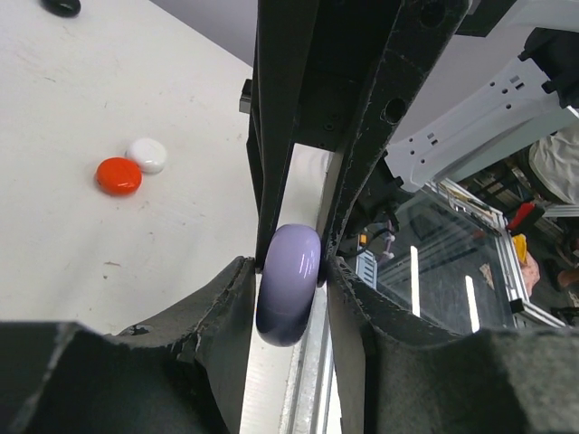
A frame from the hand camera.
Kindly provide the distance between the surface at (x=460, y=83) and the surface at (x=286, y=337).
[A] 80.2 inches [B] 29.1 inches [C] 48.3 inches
B
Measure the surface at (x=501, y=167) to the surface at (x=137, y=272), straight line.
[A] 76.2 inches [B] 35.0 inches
A
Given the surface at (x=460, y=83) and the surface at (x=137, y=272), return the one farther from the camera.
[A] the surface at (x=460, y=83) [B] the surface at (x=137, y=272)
A
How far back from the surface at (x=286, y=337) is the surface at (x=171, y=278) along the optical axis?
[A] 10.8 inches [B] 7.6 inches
A
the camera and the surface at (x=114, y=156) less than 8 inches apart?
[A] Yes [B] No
B
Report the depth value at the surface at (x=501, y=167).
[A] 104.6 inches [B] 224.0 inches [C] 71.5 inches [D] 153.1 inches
C
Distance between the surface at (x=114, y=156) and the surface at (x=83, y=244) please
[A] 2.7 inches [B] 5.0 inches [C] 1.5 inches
B
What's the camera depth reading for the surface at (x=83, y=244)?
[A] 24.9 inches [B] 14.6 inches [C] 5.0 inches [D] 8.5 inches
B
